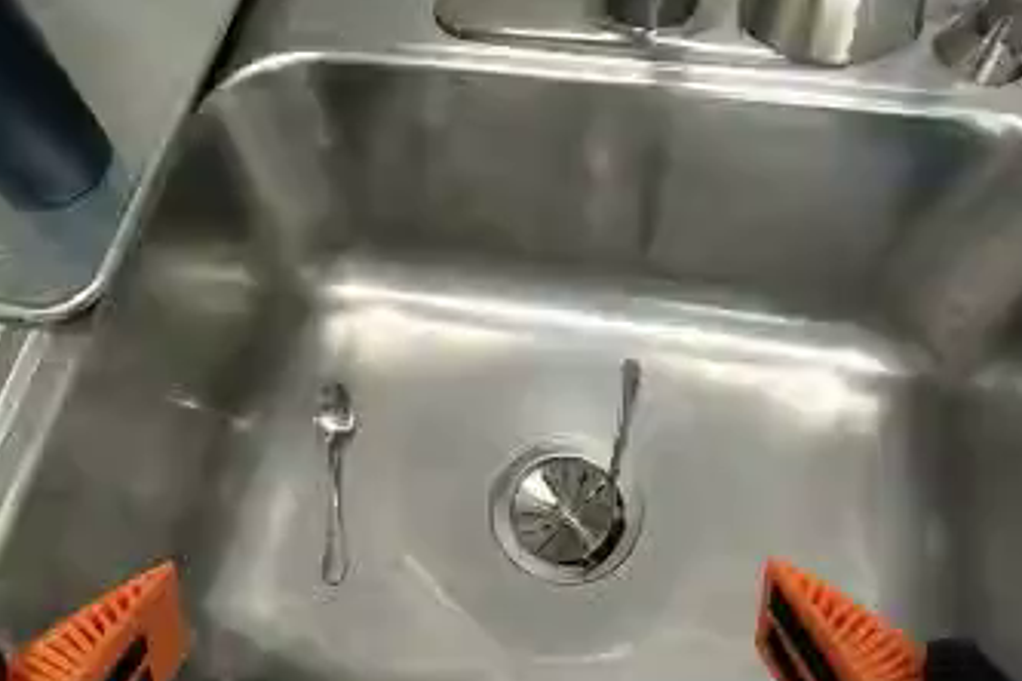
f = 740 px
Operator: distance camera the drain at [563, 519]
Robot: ~562 millimeters
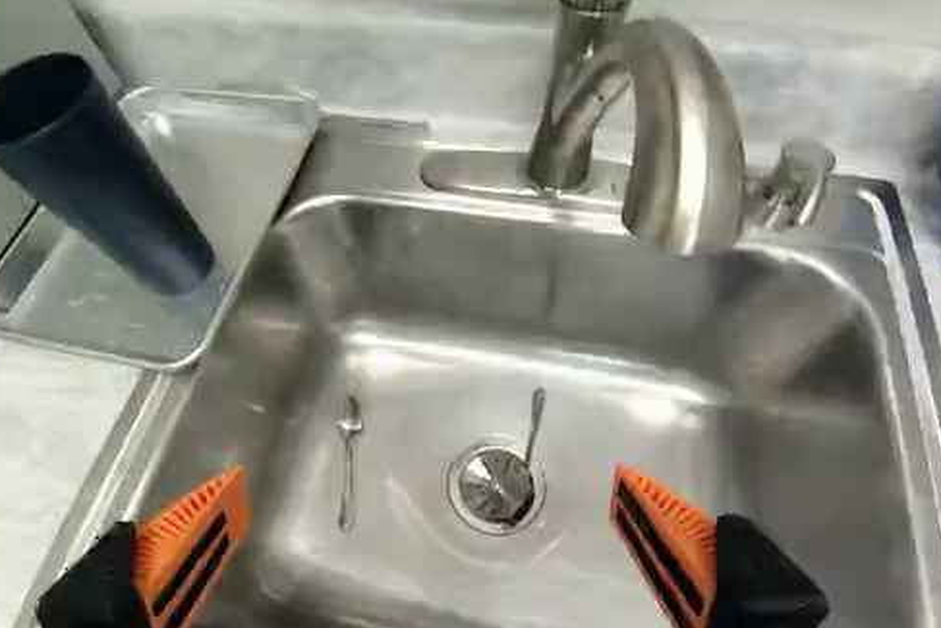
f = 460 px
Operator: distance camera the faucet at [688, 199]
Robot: ~195 millimeters
